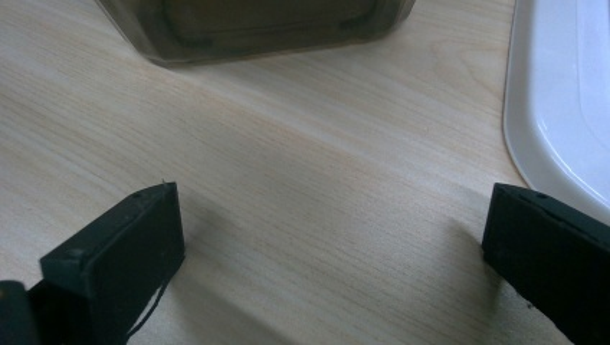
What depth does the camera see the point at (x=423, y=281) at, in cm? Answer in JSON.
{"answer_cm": 9.3}
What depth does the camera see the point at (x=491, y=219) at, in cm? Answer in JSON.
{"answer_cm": 8.1}
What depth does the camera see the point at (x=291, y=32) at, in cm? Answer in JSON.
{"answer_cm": 12.2}
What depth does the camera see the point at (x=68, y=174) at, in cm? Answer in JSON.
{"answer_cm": 10.8}
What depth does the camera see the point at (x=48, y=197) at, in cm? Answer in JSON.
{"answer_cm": 10.5}
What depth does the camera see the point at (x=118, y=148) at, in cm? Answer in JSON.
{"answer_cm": 11.3}
